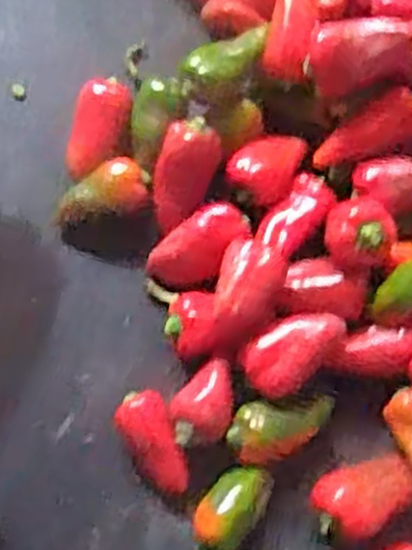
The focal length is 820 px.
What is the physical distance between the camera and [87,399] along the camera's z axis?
61.8 cm

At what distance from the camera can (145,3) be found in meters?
0.710

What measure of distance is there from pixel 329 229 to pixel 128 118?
185 mm

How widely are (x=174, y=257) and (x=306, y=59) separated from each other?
0.175 m

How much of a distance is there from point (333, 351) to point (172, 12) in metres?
0.323

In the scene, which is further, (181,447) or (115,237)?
(115,237)

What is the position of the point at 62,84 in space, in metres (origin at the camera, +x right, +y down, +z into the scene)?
(-0.120, -0.158, 0.683)

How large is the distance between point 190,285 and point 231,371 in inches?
2.98

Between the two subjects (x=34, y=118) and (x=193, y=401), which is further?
(x=34, y=118)

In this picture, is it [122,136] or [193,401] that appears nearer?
[193,401]

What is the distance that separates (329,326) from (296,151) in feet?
0.490

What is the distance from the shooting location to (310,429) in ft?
1.974

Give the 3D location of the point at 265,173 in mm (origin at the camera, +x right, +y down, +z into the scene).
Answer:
(45, -79, 635)

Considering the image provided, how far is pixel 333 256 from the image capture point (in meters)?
0.615

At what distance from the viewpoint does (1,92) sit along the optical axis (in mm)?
675

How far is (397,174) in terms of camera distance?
0.615 metres

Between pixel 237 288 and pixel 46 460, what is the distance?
7.38 inches

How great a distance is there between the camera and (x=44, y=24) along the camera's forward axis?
0.703 meters

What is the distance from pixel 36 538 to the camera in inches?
22.69

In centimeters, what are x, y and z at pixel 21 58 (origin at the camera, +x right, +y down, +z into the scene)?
(-15.6, -18.2, 68.8)

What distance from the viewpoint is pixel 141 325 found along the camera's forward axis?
0.632 meters
